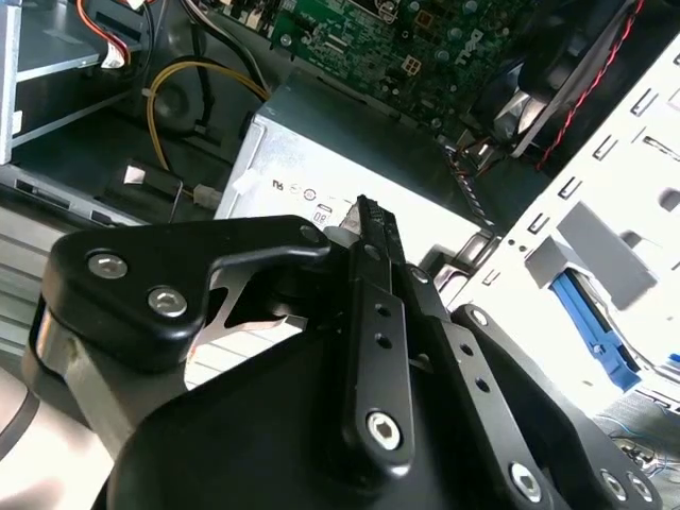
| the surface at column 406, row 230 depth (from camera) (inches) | 9 |
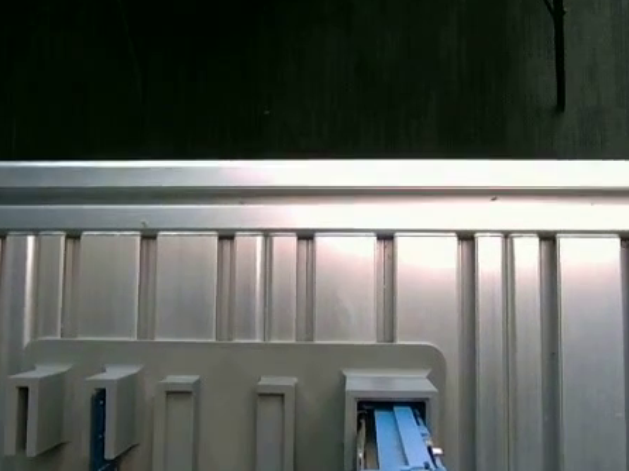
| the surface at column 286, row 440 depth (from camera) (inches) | 10 |
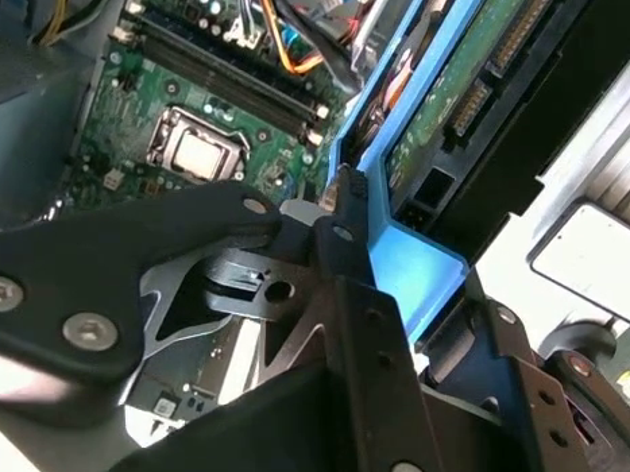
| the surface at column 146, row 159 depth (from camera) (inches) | 17 |
